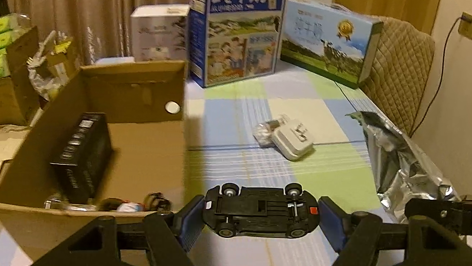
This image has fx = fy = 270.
Q1. The small black toy car is where the cardboard box at <133, 95> has to end up. Which way does it move, left or right?
A1. Right.

Q2. The cardboard box at <133, 95> remains still. In the picture, must the small black toy car travel down or up to get to it?
A2. Up.

Q3. Tell me whether the cardboard box at <133, 95> has to head closer to the camera or farther from the camera to reach the small black toy car.
A3. Closer.

